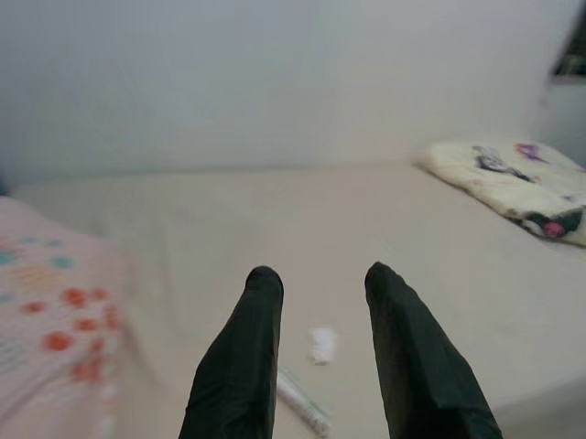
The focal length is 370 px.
From the viewpoint of this photo, pixel (24, 85) is 85.1 centimetres away.
The segment joining pixel (24, 85) and pixel (149, 326) has a length of 66.4 centimetres.
From the camera's viewpoint, the closer of pixel (149, 326) and pixel (166, 384) is pixel (166, 384).
In the depth comparison of pixel (118, 121) and pixel (38, 305), the closer one is pixel (38, 305).
Pixel (503, 221) and pixel (118, 121) sit about 104.4 centimetres from each other.
